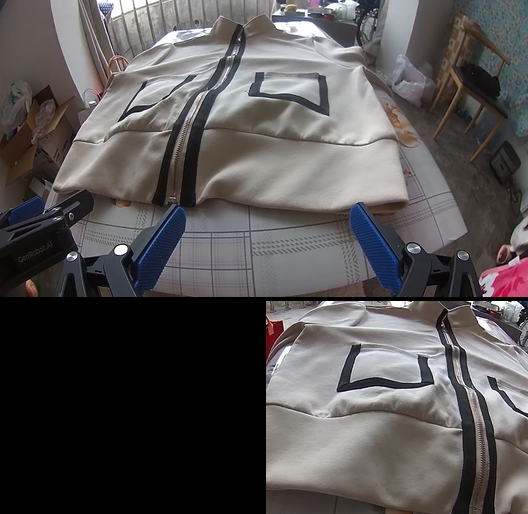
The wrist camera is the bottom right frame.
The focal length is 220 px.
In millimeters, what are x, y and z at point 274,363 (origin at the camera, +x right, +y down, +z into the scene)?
(-180, -75, 296)

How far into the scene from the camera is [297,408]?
21.2 centimetres

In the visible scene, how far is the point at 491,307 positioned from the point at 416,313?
980 millimetres

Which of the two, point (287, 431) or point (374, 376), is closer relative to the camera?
point (287, 431)

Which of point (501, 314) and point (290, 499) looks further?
point (501, 314)

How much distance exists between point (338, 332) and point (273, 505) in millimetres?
293

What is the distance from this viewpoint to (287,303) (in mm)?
1860

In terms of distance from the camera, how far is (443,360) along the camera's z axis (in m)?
0.353

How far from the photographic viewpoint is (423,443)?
203 mm

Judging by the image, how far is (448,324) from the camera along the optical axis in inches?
20.19

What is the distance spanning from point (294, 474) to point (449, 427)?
153 mm

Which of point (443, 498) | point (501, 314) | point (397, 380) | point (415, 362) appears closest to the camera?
point (443, 498)

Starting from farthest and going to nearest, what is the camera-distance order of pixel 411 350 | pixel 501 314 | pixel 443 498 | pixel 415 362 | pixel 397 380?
pixel 501 314, pixel 411 350, pixel 415 362, pixel 397 380, pixel 443 498

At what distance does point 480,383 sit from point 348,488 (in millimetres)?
253

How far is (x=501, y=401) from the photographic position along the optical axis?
0.913 ft

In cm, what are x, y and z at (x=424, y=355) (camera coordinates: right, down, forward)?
(4.6, -8.5, 35.3)

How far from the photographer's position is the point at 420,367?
306mm

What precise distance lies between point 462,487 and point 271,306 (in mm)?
2355

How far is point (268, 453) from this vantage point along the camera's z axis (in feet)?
0.556

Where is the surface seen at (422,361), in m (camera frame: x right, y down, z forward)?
(0.040, -0.069, 0.329)

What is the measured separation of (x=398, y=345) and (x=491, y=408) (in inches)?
7.32

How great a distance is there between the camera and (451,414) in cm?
23.2

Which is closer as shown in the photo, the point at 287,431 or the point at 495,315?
the point at 287,431
